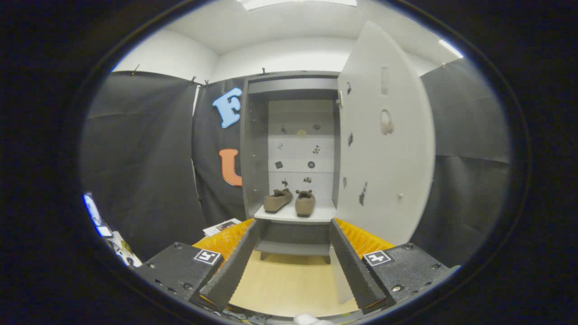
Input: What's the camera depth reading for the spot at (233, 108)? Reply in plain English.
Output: The picture puts the spot at (233, 108) at a depth of 100.6 cm.
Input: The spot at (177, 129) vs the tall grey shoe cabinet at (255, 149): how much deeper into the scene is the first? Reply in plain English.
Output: The distance from the camera to the spot at (177, 129) exceeds that to the tall grey shoe cabinet at (255, 149) by 20.7 cm.
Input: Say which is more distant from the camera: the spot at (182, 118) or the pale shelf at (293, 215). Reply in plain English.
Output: Of the two, the spot at (182, 118) and the pale shelf at (293, 215), the farther is the spot at (182, 118).
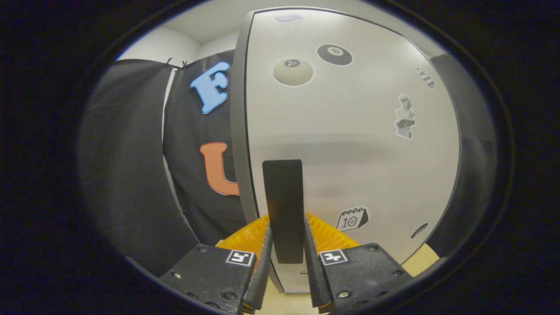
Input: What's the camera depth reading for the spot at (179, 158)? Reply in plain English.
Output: The picture puts the spot at (179, 158) at a depth of 62.8 cm.
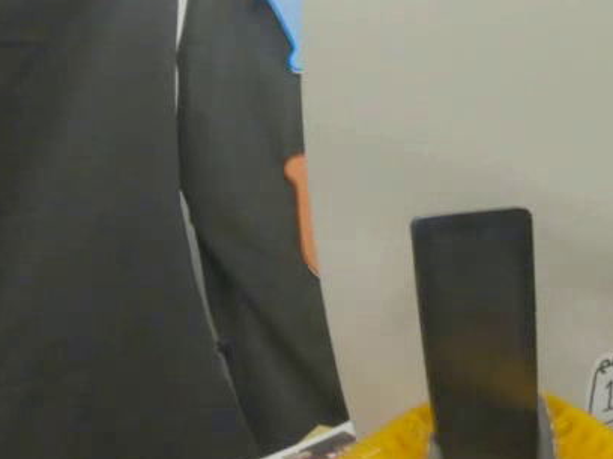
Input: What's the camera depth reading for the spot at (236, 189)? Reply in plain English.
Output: The picture puts the spot at (236, 189) at a depth of 103.0 cm.
